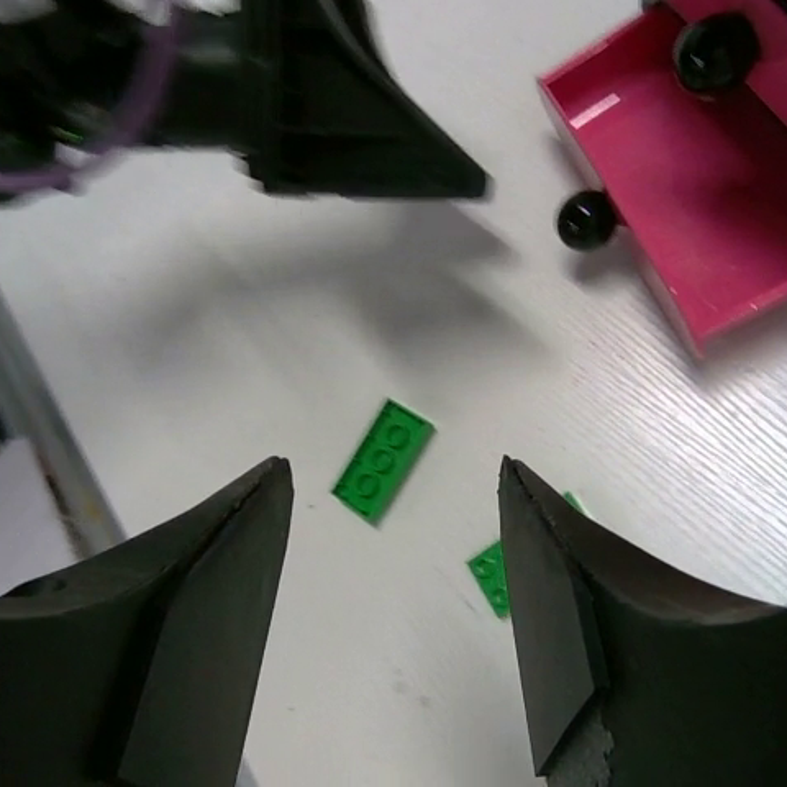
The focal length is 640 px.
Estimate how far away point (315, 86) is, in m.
0.251
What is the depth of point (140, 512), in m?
0.443
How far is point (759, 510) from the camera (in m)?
0.282
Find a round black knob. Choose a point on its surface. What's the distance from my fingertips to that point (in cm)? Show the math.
Where the fingertips would meet: pixel (394, 475), depth ≈ 14.9 cm
Round black knob: pixel (587, 222), depth ≈ 31.3 cm
Ahead = object depth - fingertip depth = 31.3 - 14.9 = 16.4 cm
Right of the fingertips ≈ 8.7 cm
Down from the fingertips ≈ -10.5 cm
Total distance = √(ahead² + right² + down²) = √(16.4² + 8.7² + (-10.5)²) = 21.3 cm
